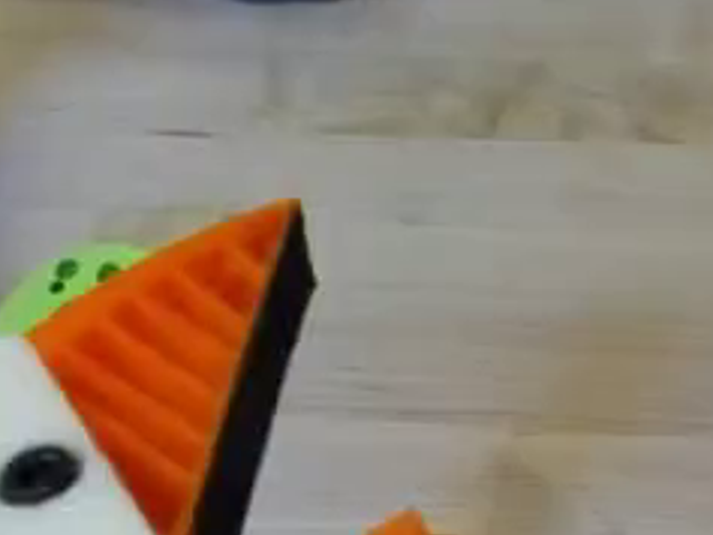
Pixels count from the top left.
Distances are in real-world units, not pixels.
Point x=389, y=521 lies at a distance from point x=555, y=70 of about 9.1 inches.
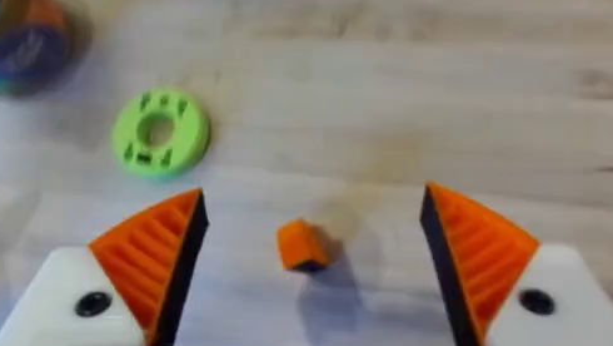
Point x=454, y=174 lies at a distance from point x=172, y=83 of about 11.0 inches.
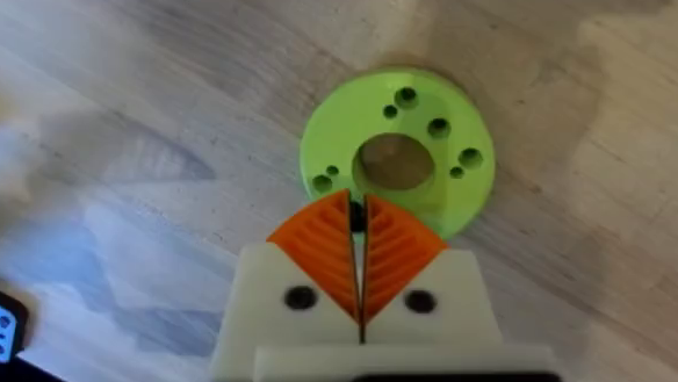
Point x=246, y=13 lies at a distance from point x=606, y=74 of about 6.2 inches.
